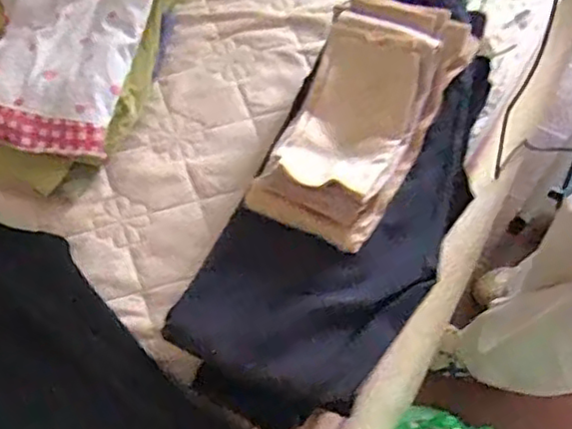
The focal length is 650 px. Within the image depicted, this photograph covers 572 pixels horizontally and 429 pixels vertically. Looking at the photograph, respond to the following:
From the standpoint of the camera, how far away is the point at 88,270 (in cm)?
73.6

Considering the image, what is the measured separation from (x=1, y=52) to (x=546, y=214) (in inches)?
38.94

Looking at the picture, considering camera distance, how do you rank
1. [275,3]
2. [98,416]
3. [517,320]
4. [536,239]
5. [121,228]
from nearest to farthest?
1. [98,416]
2. [121,228]
3. [275,3]
4. [517,320]
5. [536,239]

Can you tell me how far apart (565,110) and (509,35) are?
2.319 feet

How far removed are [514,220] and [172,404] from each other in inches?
33.57

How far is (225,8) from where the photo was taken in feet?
2.76

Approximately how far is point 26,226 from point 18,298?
0.08 meters

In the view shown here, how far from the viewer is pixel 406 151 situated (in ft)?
2.16

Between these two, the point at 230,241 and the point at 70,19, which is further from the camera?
the point at 70,19

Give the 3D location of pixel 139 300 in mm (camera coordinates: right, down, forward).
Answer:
(-162, 96, 725)

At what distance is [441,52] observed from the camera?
0.66 metres

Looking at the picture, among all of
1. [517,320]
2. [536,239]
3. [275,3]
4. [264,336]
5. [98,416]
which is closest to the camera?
[264,336]

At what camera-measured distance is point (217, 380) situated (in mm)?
595

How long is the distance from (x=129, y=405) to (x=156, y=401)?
2.8 cm

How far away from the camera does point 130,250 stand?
2.443 feet

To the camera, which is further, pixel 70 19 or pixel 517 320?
pixel 517 320

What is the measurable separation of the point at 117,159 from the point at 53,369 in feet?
0.81

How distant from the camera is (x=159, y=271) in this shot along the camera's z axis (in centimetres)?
73.5

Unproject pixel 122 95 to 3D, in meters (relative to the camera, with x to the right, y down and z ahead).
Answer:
(-0.188, -0.136, 0.771)

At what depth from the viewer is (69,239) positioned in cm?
74.3

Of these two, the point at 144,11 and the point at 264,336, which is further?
the point at 144,11

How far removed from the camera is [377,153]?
64.8 cm

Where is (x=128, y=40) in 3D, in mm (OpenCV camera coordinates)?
(-176, -194, 757)
